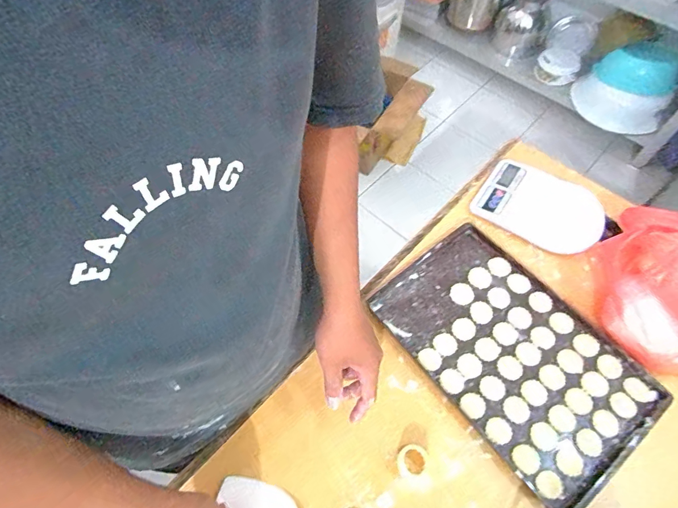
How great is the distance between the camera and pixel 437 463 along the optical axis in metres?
0.562

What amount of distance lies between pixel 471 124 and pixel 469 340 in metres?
1.475

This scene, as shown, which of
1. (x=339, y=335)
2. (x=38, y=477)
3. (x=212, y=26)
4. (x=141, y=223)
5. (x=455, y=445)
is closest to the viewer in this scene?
(x=212, y=26)

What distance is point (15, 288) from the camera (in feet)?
0.540

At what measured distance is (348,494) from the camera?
1.789ft

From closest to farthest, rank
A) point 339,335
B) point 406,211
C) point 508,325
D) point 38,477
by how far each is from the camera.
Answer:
1. point 38,477
2. point 339,335
3. point 508,325
4. point 406,211

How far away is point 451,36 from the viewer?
1.966 meters

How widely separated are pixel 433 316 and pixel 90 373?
1.668 ft

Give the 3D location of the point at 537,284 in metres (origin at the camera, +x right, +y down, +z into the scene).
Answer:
(0.316, 0.049, 0.673)

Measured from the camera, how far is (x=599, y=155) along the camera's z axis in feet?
6.204

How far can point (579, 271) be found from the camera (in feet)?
2.259

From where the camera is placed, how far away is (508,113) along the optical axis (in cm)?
190.5

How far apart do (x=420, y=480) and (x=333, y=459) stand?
0.385 ft

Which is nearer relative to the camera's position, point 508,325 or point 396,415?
point 396,415

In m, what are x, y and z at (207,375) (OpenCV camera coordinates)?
(-0.102, 0.094, 0.313)

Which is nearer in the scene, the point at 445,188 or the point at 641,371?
the point at 641,371

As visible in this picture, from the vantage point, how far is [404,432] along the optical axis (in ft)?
1.891

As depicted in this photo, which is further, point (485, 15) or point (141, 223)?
point (485, 15)

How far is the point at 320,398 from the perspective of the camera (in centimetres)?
59.7

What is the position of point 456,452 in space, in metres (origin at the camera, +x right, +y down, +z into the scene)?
(0.157, 0.268, 0.569)

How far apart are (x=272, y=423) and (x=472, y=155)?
156.3cm

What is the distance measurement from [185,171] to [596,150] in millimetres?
2145

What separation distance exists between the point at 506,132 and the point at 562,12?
19.83 inches
